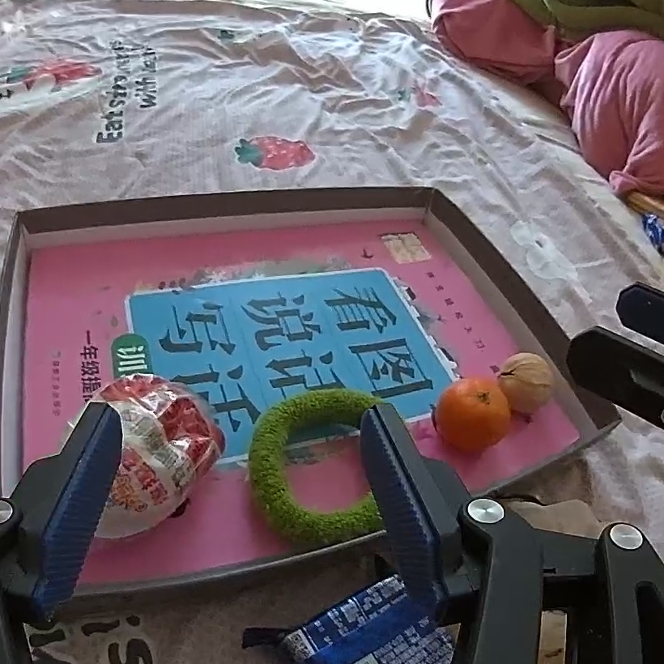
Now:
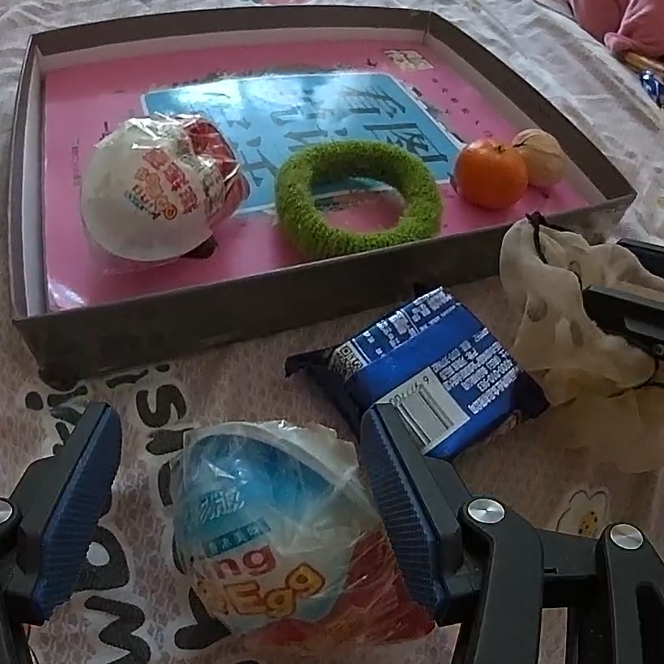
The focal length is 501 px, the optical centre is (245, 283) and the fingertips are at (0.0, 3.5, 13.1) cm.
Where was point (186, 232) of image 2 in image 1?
[157, 514]
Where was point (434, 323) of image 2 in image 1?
[383, 611]
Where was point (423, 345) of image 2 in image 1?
[369, 632]
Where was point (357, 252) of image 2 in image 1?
[319, 547]
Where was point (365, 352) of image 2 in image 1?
[314, 641]
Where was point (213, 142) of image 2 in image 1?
[187, 419]
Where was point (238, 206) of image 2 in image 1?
[212, 466]
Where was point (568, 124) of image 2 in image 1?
[560, 333]
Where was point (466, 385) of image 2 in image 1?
out of view
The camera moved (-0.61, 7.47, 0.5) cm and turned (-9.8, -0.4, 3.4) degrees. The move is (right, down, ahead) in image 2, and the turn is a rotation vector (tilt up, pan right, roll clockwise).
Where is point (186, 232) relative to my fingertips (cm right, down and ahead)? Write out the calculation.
Match in image 1: (157, 514)
Lens distortion: too large to triangulate
Depth by eye ~ 17.4 cm
Right of the camera = (x - centre x) * depth / focal length = (186 - 245) * 17.4 / 501 = -2.0 cm
Down from the camera = (y - centre y) * depth / focal length = (232 - 283) * 17.4 / 501 = -1.8 cm
From the fingertips = (right, down, depth) - fingertips = (-2.0, -1.8, 17.4) - (0.0, 3.5, 13.1) = (-2.0, -5.3, 4.3) cm
If I closed now, would that point be between the fingertips? no
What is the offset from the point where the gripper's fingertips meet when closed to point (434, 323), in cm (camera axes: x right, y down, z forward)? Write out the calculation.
Match in image 1: (383, 611)
Lens distortion: too large to triangulate
Depth by eye ~ 16.0 cm
Right of the camera ~ 6.3 cm
Down from the camera ~ 1.3 cm
From the fingertips = (right, down, depth) - fingertips = (6.3, 1.3, 16.0) - (0.0, 3.5, 13.1) = (6.3, -2.2, 2.9) cm
If I closed now, would that point be between the fingertips? no
